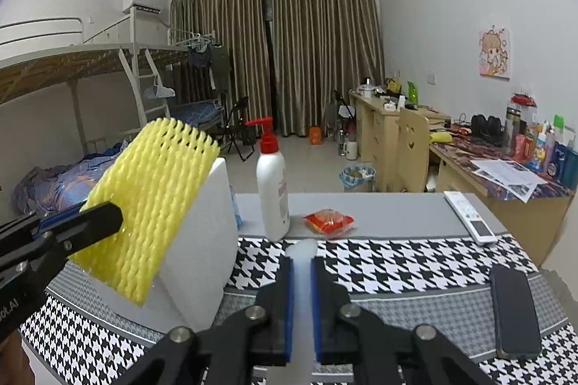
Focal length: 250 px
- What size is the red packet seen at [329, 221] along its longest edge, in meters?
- 0.08 meters
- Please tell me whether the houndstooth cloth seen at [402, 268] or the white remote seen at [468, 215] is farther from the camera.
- the white remote
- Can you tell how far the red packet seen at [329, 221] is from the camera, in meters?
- 0.42 meters
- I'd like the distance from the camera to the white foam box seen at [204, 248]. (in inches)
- 10 inches
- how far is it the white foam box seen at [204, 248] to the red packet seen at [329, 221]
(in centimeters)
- 22 centimeters
